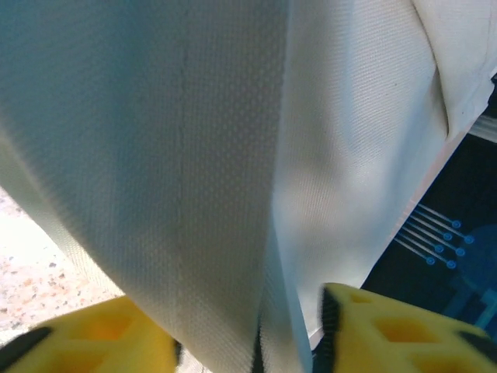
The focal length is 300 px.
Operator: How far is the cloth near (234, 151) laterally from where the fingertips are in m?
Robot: 0.004 m left
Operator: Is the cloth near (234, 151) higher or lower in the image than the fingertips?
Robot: higher
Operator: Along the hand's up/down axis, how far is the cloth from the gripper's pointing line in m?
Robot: 0.051 m up
